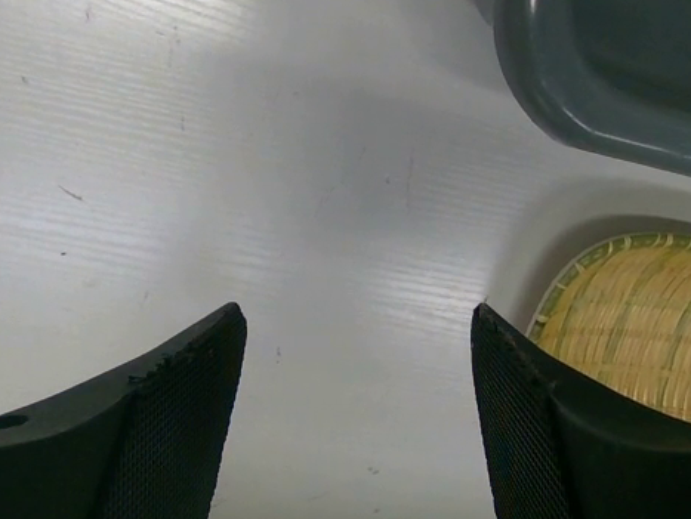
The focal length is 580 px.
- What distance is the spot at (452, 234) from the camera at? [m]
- Estimated at 0.338 m.
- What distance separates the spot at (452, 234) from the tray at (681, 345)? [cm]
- 18.8 cm or so.
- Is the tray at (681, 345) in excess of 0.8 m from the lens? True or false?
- False.
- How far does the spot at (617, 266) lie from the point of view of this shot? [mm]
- It's about 341 mm away.
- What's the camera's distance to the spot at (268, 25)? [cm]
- The spot at (268, 25) sits about 27.9 cm away.
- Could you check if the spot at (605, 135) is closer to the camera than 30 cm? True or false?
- True.
